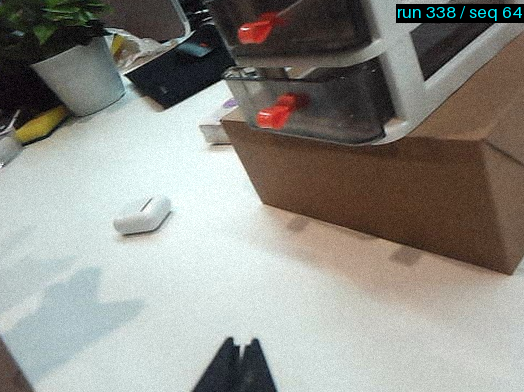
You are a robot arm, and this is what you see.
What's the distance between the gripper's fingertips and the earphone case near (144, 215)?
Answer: 41.8 cm
